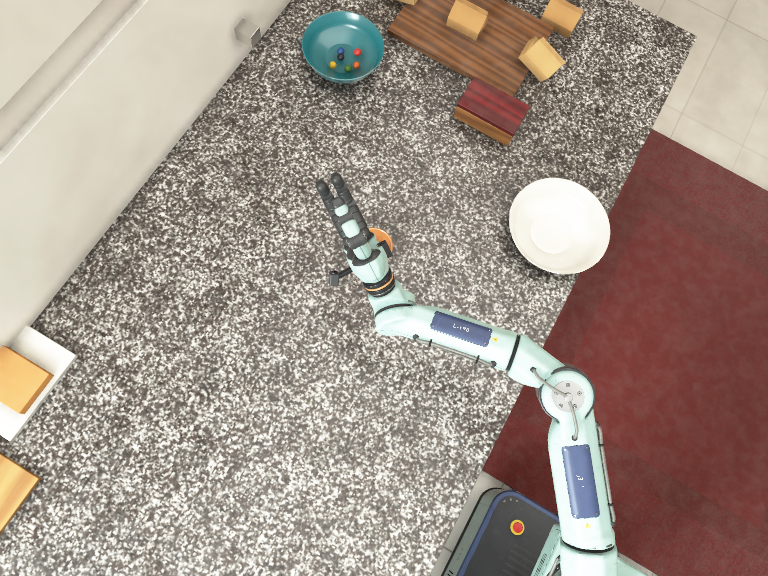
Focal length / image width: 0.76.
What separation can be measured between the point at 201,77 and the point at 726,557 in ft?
8.035

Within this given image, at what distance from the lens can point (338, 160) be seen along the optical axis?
1.549m

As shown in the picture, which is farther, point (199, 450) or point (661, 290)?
point (661, 290)

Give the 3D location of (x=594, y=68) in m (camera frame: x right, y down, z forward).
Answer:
(0.607, -0.633, 1.701)

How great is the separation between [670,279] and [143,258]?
2121mm

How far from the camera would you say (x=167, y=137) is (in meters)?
1.469

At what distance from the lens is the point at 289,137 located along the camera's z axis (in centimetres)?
155.5

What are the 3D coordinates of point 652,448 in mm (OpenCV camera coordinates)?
(1055, 631, 2319)

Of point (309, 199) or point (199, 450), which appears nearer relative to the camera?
point (199, 450)

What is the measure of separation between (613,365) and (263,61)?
1.758m

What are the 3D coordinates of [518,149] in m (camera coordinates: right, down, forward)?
(0.366, -0.377, 1.604)

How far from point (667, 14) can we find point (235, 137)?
2506mm

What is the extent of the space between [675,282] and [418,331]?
1831 mm

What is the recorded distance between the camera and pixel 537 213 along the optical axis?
1544 millimetres

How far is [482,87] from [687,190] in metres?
1.555

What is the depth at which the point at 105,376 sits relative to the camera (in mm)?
1345

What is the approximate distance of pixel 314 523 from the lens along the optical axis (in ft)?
4.248

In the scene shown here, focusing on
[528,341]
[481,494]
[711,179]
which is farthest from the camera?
[711,179]

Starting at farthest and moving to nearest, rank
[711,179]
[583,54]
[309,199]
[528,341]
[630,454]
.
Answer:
[711,179], [630,454], [583,54], [309,199], [528,341]

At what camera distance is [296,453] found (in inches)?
52.48

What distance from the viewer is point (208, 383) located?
1360 millimetres

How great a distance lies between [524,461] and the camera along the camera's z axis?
2.263m
